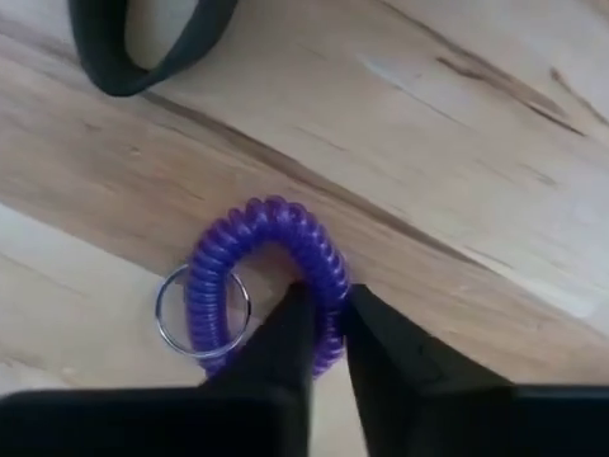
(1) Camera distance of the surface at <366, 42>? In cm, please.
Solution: 8.2 cm
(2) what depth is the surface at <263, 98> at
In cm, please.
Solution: 8.4 cm
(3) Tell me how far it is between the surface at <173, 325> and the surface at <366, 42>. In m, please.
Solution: 0.080 m
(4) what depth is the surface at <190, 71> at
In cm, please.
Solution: 8.2 cm
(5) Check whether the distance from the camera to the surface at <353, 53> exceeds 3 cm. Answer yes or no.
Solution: Yes
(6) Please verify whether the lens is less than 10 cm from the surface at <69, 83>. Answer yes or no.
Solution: Yes
